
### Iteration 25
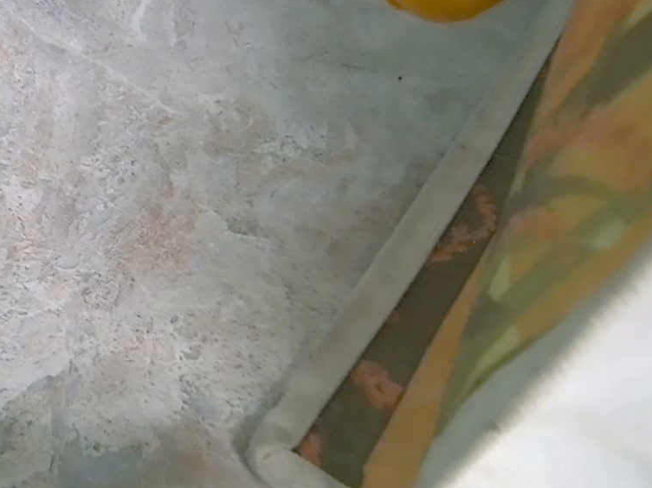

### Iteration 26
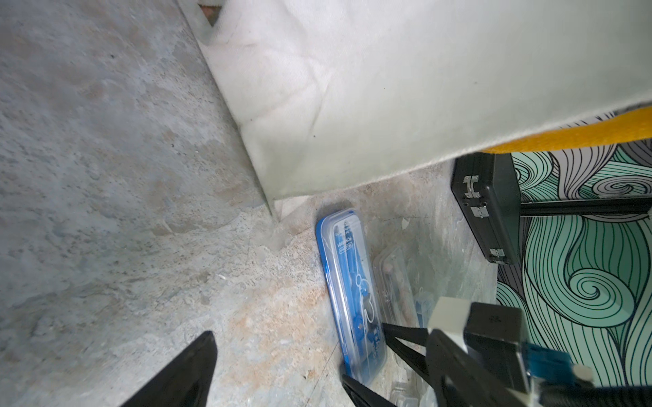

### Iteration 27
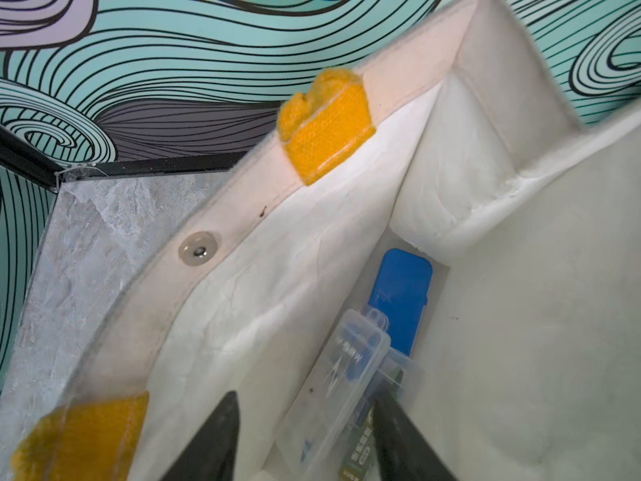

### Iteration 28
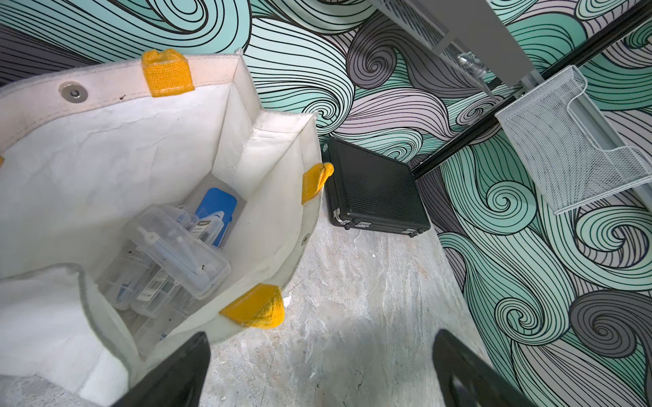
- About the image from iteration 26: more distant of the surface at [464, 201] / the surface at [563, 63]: the surface at [464, 201]
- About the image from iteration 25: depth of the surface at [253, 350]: 18.8 centimetres
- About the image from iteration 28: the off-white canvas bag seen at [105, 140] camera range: 20.8 centimetres
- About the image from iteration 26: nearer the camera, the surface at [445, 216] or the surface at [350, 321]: the surface at [350, 321]
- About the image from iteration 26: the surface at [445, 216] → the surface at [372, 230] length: 22.1 centimetres
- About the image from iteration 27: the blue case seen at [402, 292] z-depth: 27.3 centimetres
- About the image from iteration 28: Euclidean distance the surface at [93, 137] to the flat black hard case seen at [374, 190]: 48.0 centimetres
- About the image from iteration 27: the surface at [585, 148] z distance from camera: 9.6 centimetres
